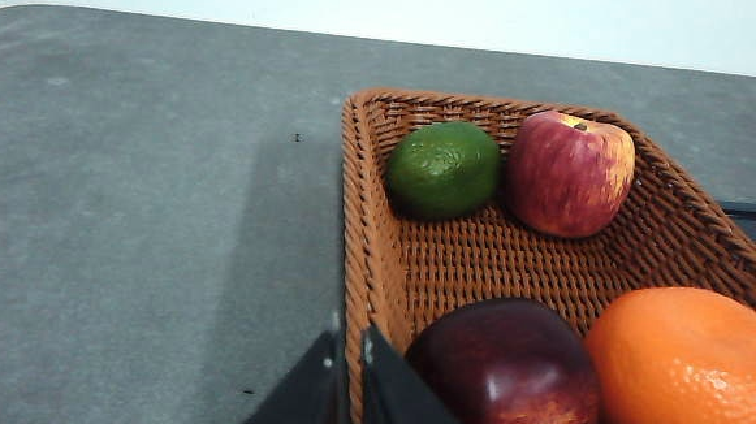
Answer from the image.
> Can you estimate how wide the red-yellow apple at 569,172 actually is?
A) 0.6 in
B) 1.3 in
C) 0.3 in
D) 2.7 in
D
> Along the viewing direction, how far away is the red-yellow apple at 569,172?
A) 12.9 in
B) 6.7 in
A
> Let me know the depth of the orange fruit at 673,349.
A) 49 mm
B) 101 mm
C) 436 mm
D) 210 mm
D
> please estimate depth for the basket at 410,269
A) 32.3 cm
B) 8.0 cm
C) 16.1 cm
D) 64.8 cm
A
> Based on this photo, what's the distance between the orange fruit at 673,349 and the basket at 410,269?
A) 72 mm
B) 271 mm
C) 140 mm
C
